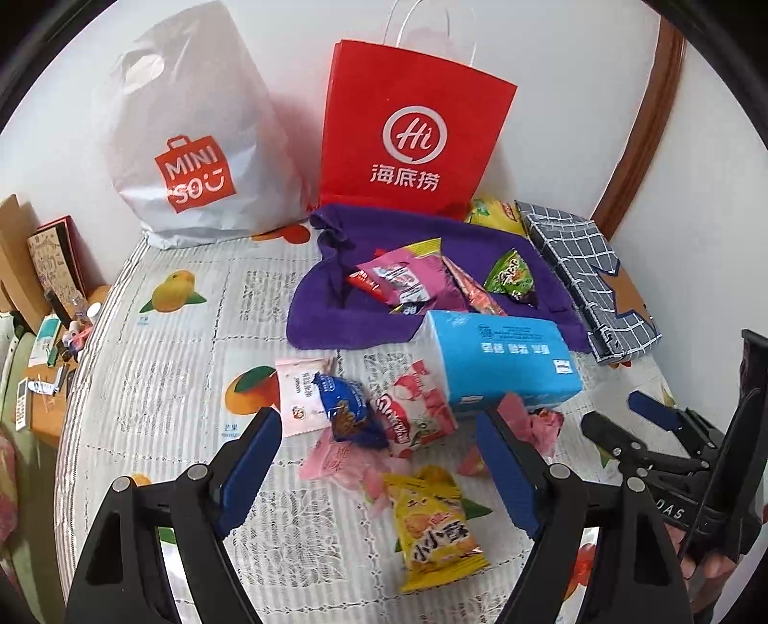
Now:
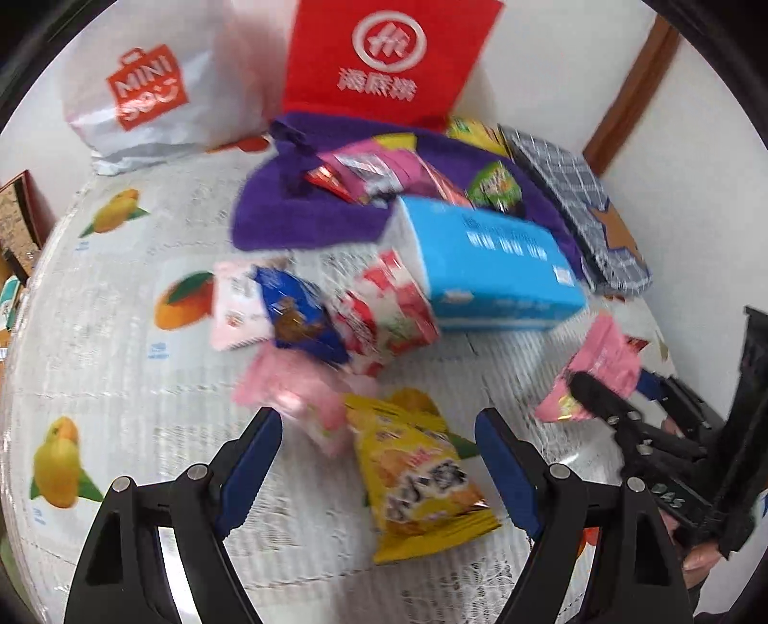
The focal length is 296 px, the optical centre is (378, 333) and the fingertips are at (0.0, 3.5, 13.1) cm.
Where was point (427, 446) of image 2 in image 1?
[443, 511]
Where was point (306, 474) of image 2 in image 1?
[354, 529]
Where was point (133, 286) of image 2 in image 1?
[200, 369]
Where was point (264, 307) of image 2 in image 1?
[321, 405]
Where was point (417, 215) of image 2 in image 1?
[441, 330]
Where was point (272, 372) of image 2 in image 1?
[330, 456]
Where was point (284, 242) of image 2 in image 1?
[333, 344]
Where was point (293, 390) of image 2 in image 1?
[346, 469]
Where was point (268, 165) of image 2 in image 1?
[315, 272]
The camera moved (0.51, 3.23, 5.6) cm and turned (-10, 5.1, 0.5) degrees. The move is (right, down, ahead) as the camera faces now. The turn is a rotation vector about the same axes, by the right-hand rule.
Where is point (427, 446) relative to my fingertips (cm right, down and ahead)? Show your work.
In image 1: (443, 511)
Lens distortion: too large to triangulate
Depth ≈ 12.2 cm
Right of the camera ≈ 2.1 cm
Down from the camera ≈ 5.0 cm
From the fingertips = (right, down, depth) − fingertips = (2.1, 5.0, 12.2) − (0.0, 3.5, 13.1) = (2.1, 1.5, -0.9) cm
Between the fingers? maybe
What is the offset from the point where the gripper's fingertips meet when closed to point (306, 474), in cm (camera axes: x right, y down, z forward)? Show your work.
In image 1: (354, 529)
Lens distortion: too large to triangulate
Depth ≈ 14.3 cm
Right of the camera ≈ -3.9 cm
Down from the camera ≈ 7.6 cm
From the fingertips = (right, down, depth) − fingertips = (-3.9, 7.6, 14.3) − (0.0, 3.5, 13.1) = (-3.9, 4.1, 1.2) cm
Between the fingers? no
